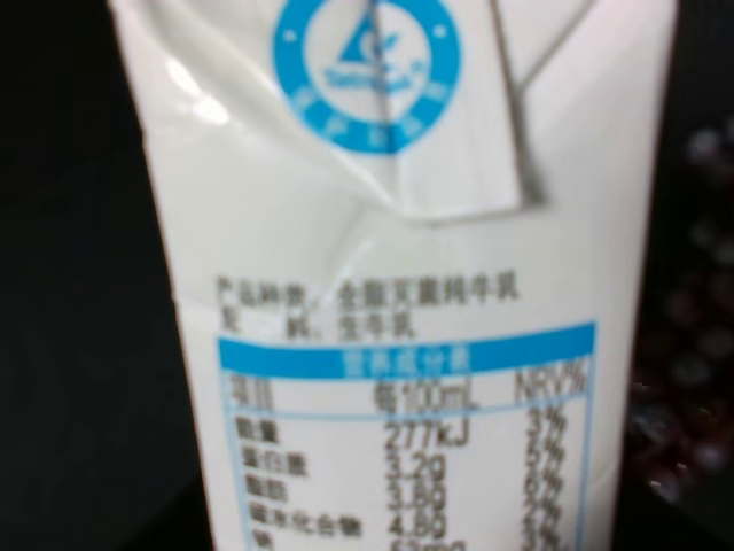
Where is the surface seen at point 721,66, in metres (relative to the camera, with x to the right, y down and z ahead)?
(0.169, -0.098, 0.335)

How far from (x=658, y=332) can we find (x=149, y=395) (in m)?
0.258

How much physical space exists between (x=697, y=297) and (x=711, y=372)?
0.035m

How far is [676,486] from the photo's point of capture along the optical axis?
1.033 feet

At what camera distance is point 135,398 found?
0.371m

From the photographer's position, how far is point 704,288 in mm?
326

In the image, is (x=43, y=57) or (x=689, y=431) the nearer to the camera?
(x=689, y=431)

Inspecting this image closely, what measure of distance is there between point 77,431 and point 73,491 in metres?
0.032

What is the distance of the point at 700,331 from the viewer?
32.3 centimetres

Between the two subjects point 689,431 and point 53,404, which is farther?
point 53,404

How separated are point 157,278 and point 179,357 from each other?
0.143 feet

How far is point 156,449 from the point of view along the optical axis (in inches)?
14.55

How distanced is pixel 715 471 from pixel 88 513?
319mm

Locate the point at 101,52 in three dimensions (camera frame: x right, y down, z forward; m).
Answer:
(-0.141, -0.117, 0.374)

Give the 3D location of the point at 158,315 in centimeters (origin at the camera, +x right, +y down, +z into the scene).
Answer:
(-11.0, 2.3, 37.1)

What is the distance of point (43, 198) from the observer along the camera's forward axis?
377 millimetres

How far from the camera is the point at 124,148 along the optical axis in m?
0.374

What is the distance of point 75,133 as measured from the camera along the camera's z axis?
1.232ft

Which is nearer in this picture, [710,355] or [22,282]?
[710,355]

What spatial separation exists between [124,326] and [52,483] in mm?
92

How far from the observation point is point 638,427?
0.326 meters
